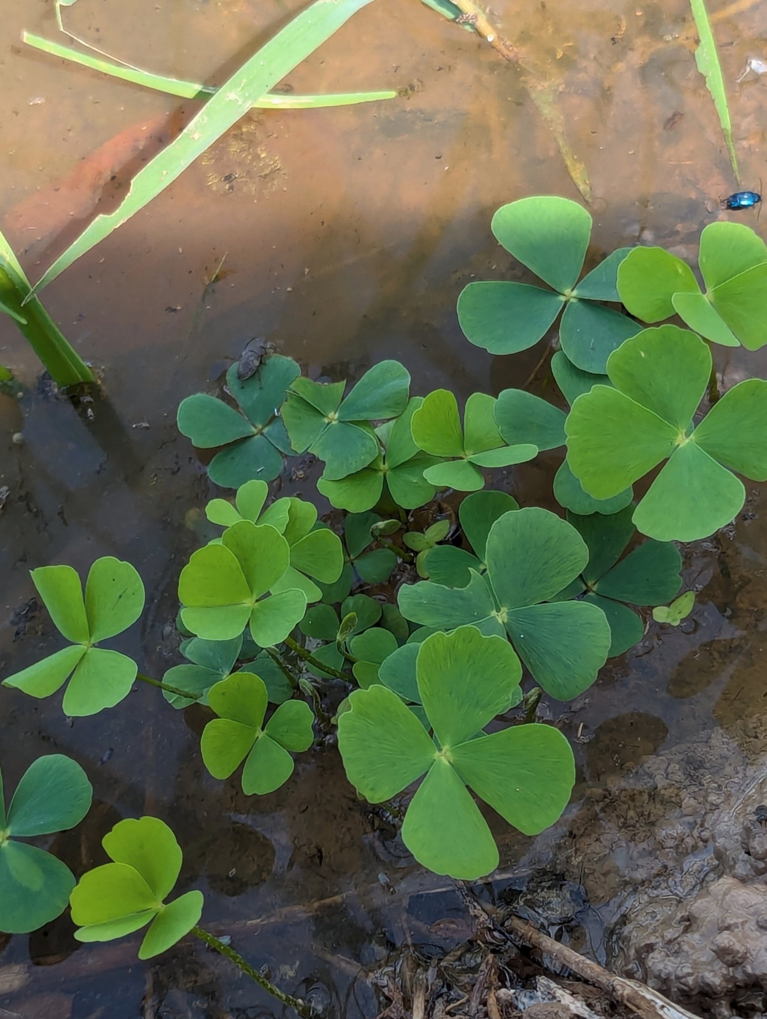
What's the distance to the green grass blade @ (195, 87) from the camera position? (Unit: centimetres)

17.5 cm.

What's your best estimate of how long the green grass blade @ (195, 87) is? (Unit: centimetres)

6.9 cm.

